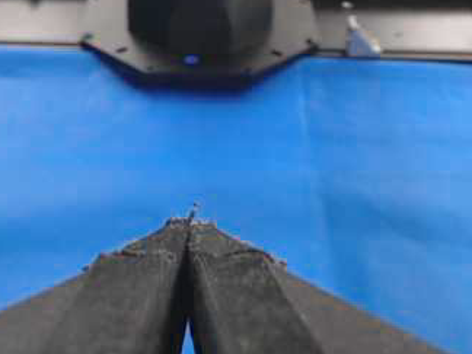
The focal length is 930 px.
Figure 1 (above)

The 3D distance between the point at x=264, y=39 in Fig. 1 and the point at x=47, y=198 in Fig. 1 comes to 10.2 in.
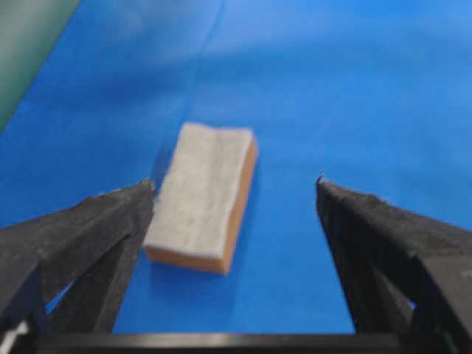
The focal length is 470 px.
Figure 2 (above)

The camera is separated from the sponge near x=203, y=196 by 12.2 in.
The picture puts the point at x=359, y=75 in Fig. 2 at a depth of 15.8 in.
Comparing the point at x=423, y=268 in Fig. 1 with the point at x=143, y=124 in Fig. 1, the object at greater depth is the point at x=143, y=124 in Fig. 1.
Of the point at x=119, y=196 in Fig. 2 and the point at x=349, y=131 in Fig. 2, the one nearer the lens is the point at x=119, y=196 in Fig. 2.
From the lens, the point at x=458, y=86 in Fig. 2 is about 15.1 in away.
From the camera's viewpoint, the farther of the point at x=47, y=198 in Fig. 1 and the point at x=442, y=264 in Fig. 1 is the point at x=47, y=198 in Fig. 1.
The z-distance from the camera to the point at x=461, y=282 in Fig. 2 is 3.5 in.
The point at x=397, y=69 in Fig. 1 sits 30.8 in from the camera.
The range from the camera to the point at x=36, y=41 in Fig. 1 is 31.1 in.
